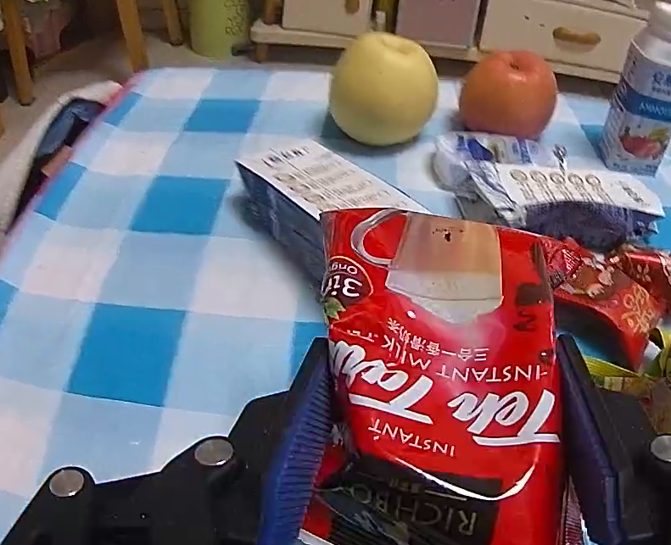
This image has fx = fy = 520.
(1) Of the surface at (314,19) and the surface at (151,191), which one is farther from the camera?
Solution: the surface at (314,19)
(2) Estimate the distance between the camera and the surface at (143,242). Report lengths in centimeters.
Solution: 29.9 centimetres
(3) Of the surface at (380,288) and the surface at (96,250), is the latter farther from the camera? Yes or no?
Solution: yes
